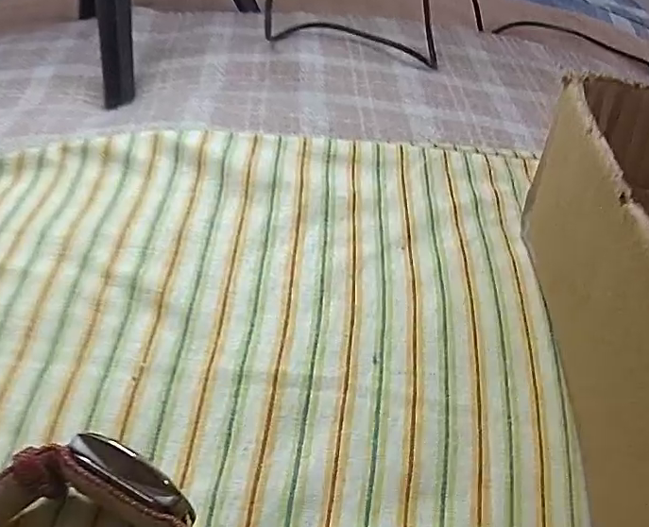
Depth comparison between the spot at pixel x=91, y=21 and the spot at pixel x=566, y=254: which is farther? spot at pixel x=91, y=21
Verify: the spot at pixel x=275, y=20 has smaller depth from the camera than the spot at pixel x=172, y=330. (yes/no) No.
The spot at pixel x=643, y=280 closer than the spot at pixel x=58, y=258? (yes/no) Yes.
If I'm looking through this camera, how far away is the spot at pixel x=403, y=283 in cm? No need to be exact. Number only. 18
